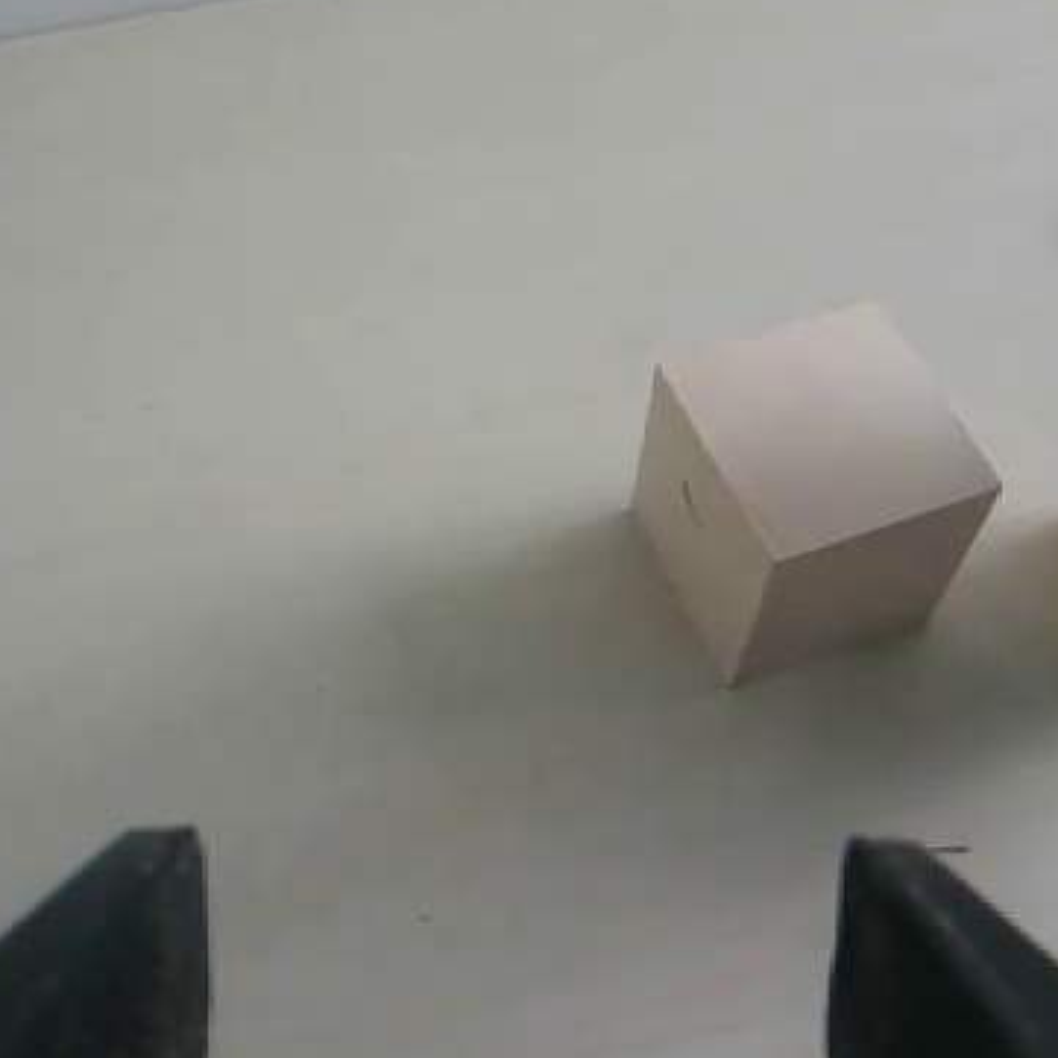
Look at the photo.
1. If arms enter from the left and right edges of the photo and the nearer arm always does the grasp, should the right arm take the large pale wooden cube at (813, 490)?
Yes
2. If the centre marker had to be moved to sit on the large pale wooden cube at (813, 490), should the marker go right or left?
Right
